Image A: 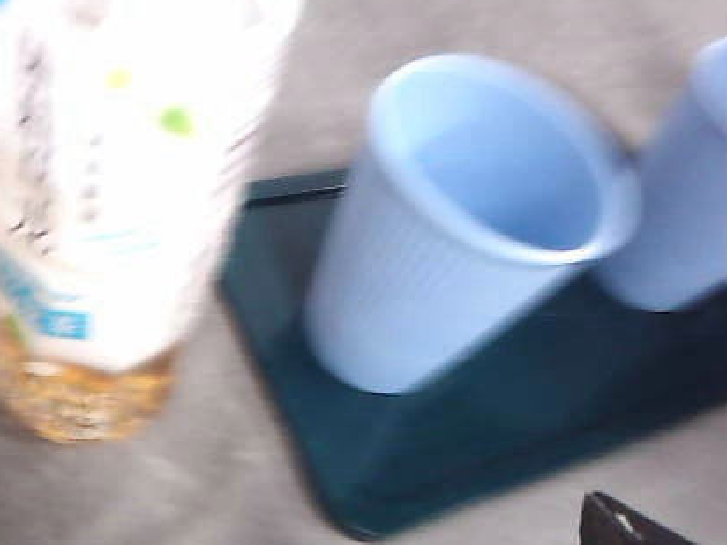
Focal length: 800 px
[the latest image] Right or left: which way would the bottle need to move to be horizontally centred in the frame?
right
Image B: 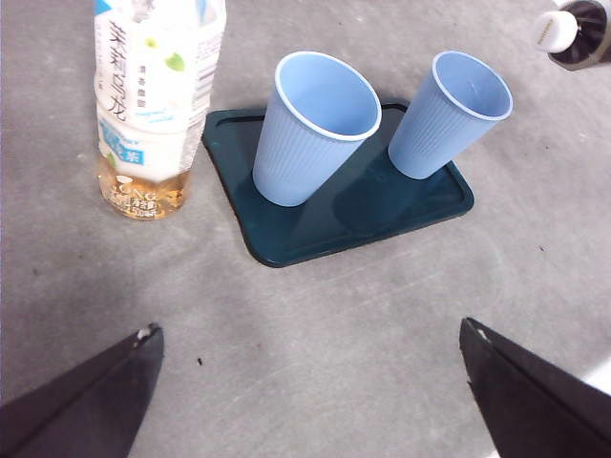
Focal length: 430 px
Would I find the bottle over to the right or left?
left
